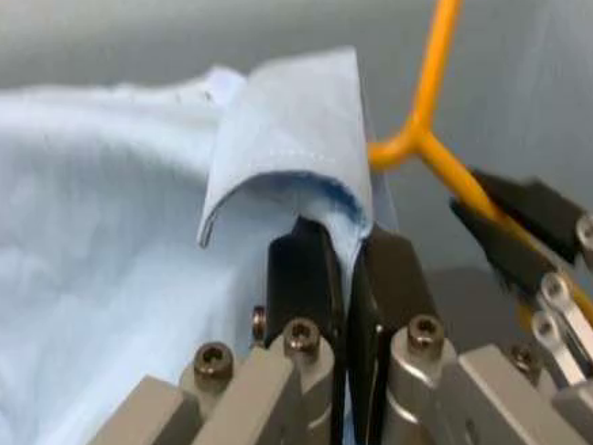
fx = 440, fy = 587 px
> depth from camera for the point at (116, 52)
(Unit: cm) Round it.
It's 51 cm away.
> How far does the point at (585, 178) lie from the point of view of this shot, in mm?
I'd estimate 550 mm.
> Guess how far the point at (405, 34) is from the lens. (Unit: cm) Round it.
Roughly 57 cm from the viewpoint.
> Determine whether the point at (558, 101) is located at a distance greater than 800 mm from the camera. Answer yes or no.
No.
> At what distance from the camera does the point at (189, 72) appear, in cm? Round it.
Its depth is about 53 cm.
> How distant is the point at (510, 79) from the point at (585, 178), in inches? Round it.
About 5 in.
